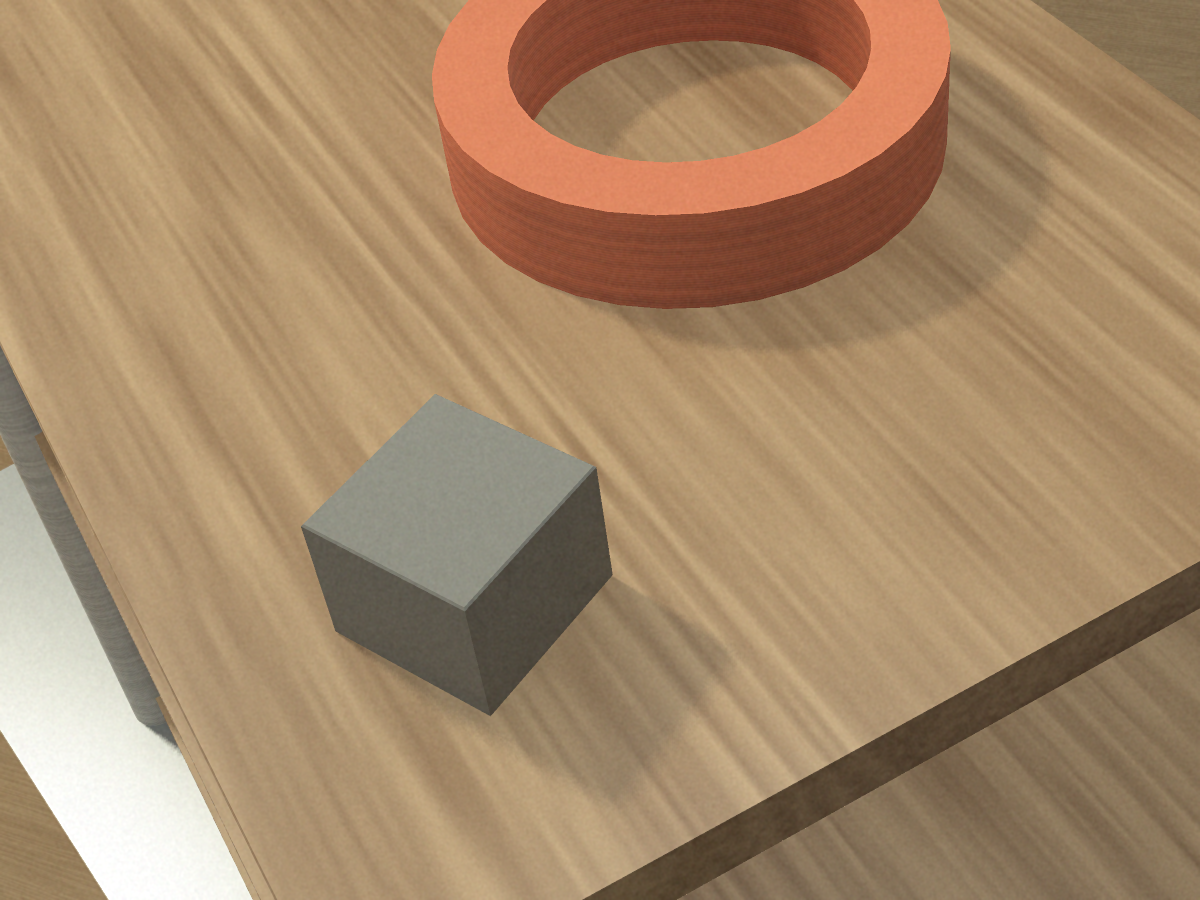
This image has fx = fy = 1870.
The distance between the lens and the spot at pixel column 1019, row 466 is 13.2 inches.
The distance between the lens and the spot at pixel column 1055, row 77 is 16.2 inches.
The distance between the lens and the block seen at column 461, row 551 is 11.7 inches.
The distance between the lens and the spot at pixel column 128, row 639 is 24.8 inches.
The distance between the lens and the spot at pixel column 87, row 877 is 67.0 inches.
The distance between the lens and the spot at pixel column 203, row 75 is 17.6 inches.
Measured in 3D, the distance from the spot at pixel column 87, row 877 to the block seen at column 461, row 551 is 59.9 inches.
